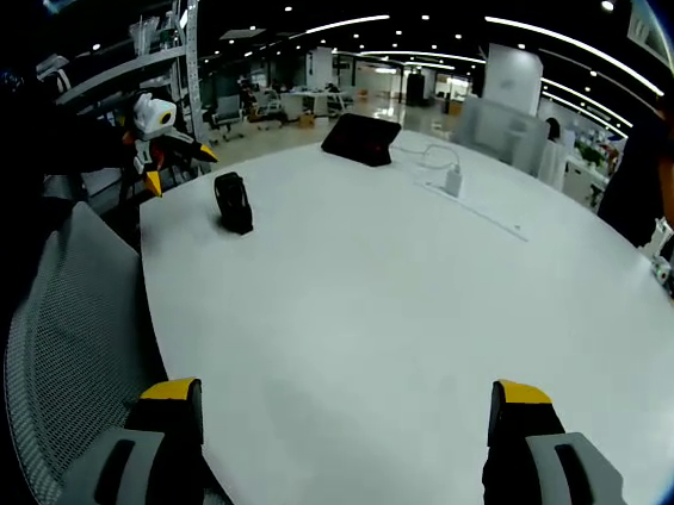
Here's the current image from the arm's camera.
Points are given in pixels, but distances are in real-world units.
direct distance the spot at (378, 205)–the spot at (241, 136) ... 390.2cm.
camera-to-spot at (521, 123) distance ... 81.2cm.
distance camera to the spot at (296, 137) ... 328.2cm.
